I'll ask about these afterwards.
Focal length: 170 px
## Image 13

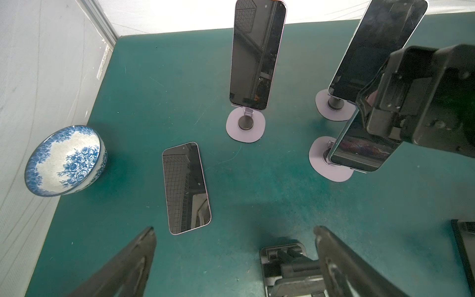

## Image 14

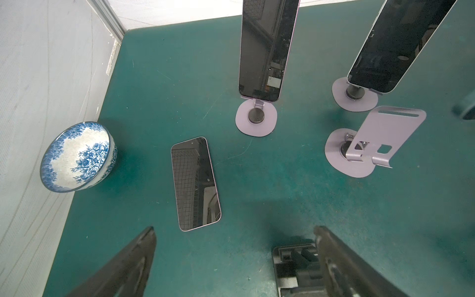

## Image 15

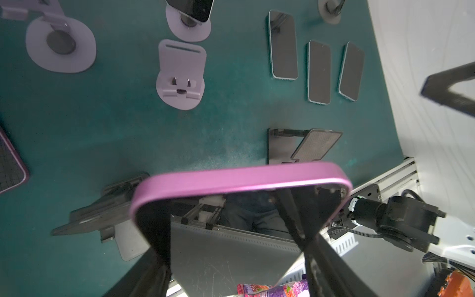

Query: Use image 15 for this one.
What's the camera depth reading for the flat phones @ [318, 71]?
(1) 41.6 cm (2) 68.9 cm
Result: (1) 41.6 cm
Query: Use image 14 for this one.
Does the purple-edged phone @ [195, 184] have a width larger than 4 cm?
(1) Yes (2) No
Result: (1) Yes
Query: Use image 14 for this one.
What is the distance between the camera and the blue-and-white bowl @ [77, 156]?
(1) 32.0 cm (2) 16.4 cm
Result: (1) 32.0 cm
